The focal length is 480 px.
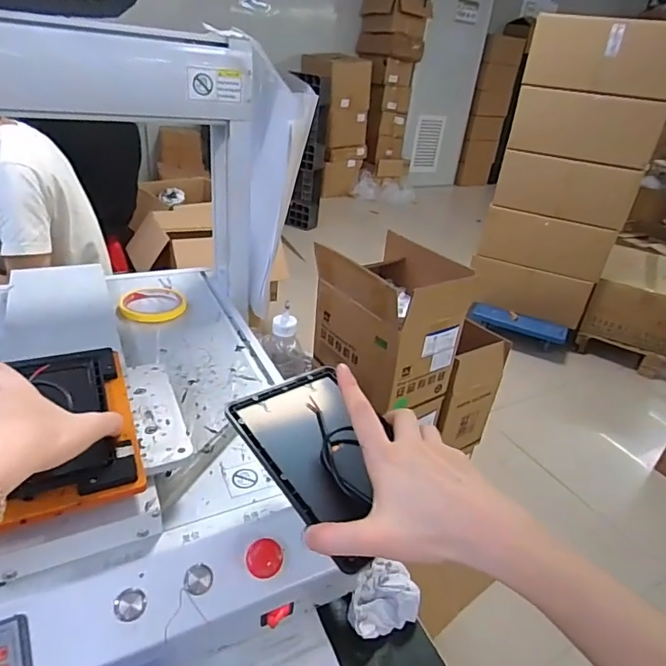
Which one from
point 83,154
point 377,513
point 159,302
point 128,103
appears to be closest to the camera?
point 377,513

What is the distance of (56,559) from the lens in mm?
357

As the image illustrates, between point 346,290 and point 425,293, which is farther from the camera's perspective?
point 346,290

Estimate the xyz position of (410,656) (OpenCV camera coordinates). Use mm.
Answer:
(76, 319, 476)

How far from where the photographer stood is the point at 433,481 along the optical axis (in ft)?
1.01

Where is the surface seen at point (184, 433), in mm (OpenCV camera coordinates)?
(-133, 90, 433)

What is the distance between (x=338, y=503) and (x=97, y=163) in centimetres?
225.0

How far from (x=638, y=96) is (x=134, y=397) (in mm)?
2579

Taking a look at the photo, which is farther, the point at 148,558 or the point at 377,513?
the point at 148,558

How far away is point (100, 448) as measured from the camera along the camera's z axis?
0.38 meters

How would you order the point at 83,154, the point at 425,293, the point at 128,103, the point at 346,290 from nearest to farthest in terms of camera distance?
the point at 128,103
the point at 425,293
the point at 346,290
the point at 83,154

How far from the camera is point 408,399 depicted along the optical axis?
119.9 centimetres

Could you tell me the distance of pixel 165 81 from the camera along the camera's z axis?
0.59 metres

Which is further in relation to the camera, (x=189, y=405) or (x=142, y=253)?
(x=142, y=253)

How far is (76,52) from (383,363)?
32.10 inches

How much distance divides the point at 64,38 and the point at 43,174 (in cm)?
63.0

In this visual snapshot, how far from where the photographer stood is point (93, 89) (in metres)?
0.57

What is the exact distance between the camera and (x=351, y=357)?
48.31 inches

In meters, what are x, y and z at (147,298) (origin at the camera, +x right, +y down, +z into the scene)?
(-0.285, -0.053, 0.741)

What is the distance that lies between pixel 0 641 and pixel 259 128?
60.0 cm

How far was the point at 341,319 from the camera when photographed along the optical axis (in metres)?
1.23

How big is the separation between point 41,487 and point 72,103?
1.467 feet

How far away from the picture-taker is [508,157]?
2.64 meters
